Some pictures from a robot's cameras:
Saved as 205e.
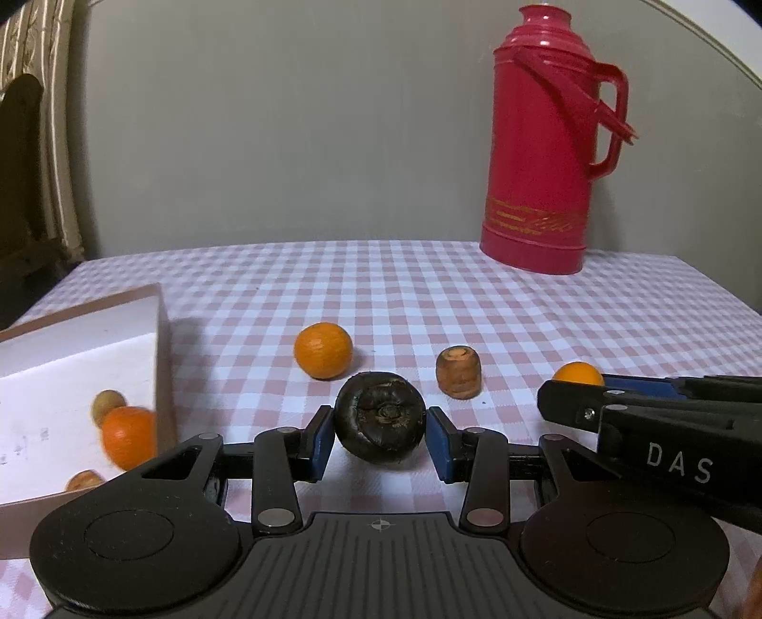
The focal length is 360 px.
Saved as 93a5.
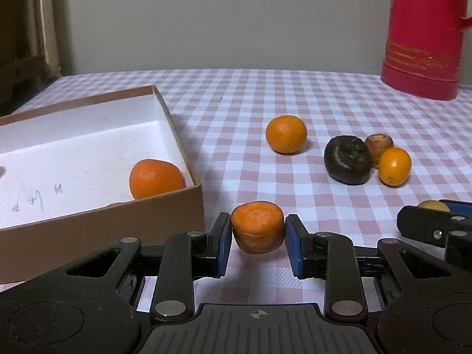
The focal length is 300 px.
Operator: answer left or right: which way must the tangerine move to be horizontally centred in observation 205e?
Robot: left
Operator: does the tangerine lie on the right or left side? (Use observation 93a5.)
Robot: right
